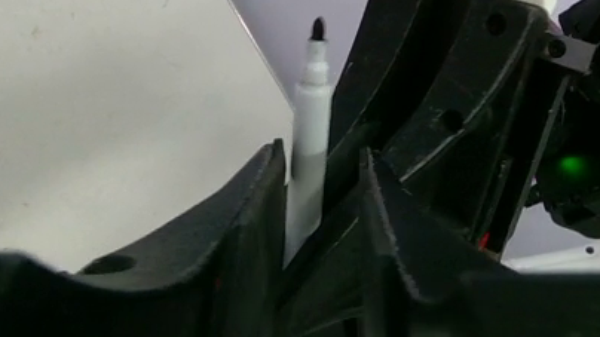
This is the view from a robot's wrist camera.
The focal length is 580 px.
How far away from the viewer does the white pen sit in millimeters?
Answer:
141 mm.
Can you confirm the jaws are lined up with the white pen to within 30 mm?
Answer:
Yes.
